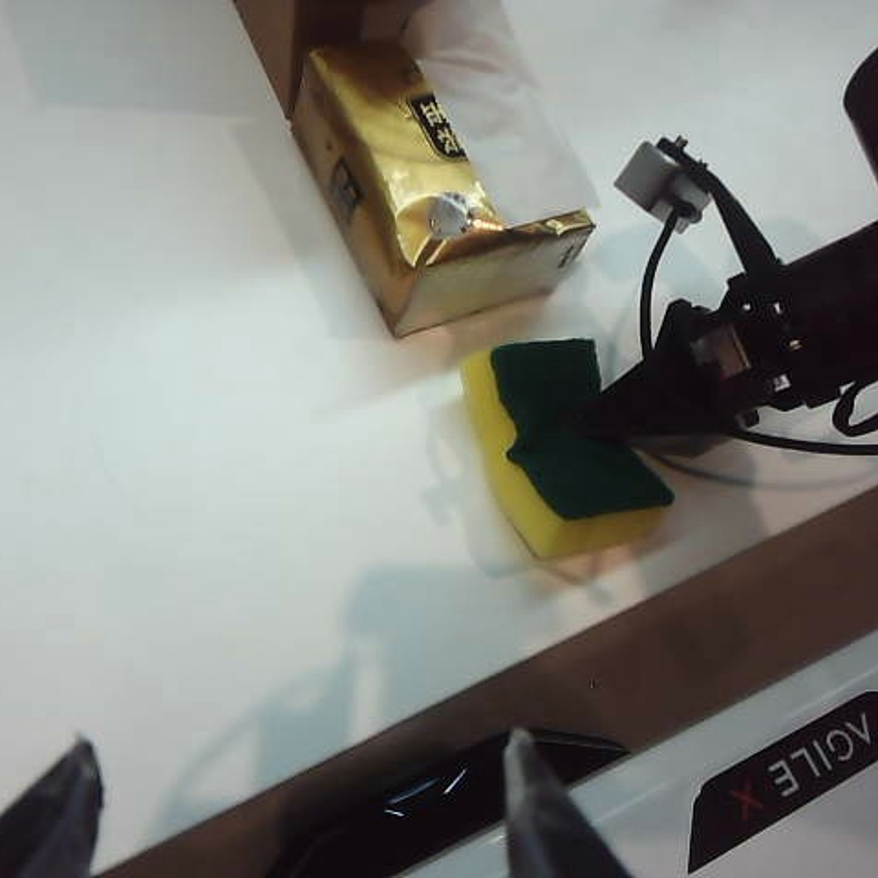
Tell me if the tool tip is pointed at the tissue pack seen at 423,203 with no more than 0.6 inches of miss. no
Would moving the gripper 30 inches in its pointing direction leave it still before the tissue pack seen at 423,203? no
